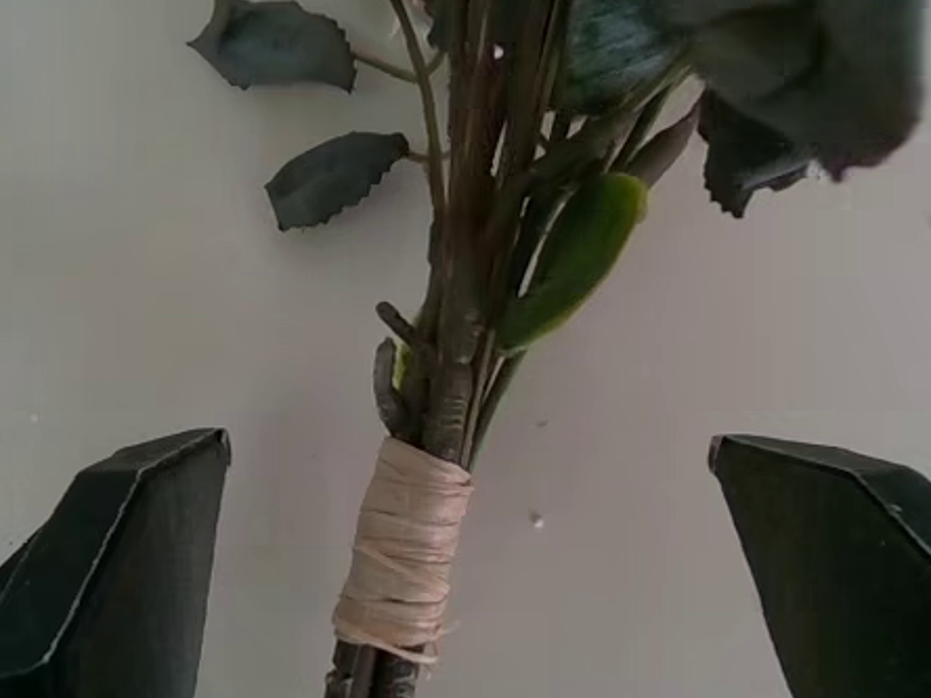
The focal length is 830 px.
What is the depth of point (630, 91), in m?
0.108
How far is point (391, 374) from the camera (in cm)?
12.6
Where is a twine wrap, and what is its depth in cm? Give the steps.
Pixel: (401, 556)
Edge pixels: (381, 648), (431, 455)
Size in pixels = sqrt((431 - 381)^2 + (648 - 455)^2) = 199 px
Physical size ≈ 2.7 cm
Depth = focal length * physical size / size in pixels = 830 * 2.7 / 199 = 11.3 cm
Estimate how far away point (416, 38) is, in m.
0.161
